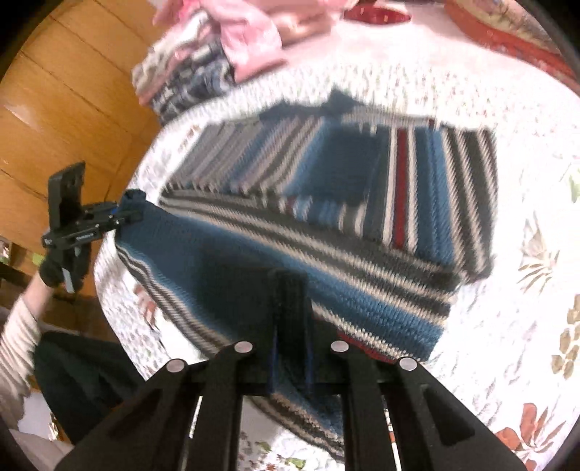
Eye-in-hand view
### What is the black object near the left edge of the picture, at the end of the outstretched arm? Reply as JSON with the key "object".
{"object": "gripper"}

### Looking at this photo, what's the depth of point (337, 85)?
318 mm.

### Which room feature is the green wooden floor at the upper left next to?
The wooden floor is orange-brown, not green; it's next to the cloth-covered surface.

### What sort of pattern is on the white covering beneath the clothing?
It has a printed pattern of flowers and leaves.

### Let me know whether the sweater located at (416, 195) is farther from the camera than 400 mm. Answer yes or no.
No

